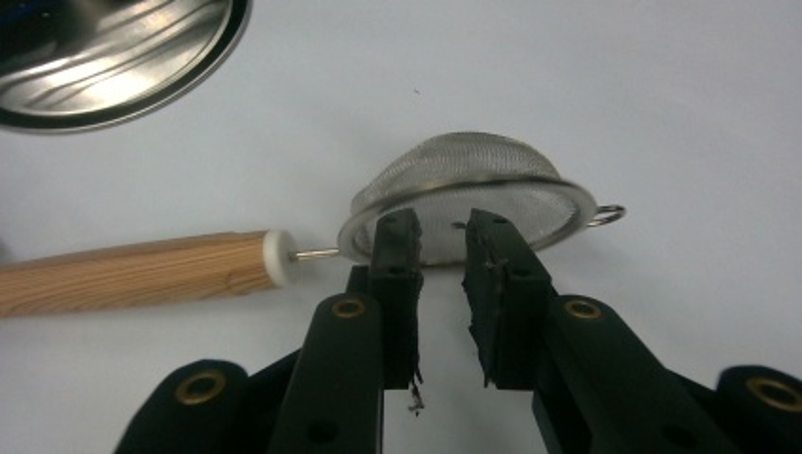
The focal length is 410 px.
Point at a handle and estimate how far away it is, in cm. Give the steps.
Pixel: (224, 263)
Opposite edges: (143, 244), (150, 304)
Apparent size = √((150 - 143)² + (304 - 244)²) = 60 px
Physical size ≈ 1.9 cm
Distance = focal length × physical size / apparent size = 410 × 1.9 / 60 = 13.0 cm
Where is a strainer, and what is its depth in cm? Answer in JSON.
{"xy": [140, 280], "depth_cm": 12.7}
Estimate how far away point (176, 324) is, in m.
0.140
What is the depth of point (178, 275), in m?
0.126
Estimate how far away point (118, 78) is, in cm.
18.0
